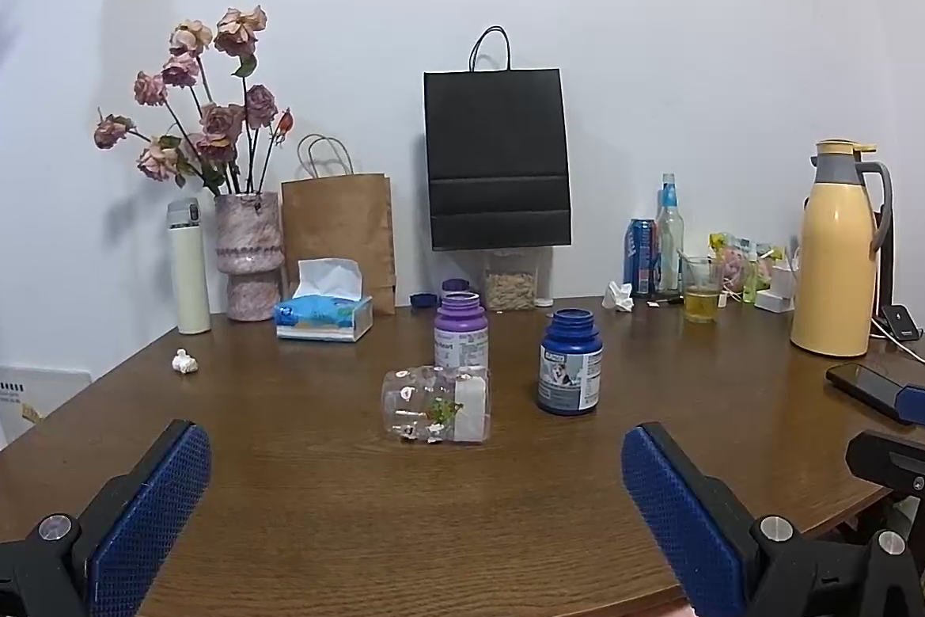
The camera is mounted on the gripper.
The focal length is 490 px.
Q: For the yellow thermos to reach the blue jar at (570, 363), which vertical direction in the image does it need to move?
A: down
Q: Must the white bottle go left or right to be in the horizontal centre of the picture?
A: right
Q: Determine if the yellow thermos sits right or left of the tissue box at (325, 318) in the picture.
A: right
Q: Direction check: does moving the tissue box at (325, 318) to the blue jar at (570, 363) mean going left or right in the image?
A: right
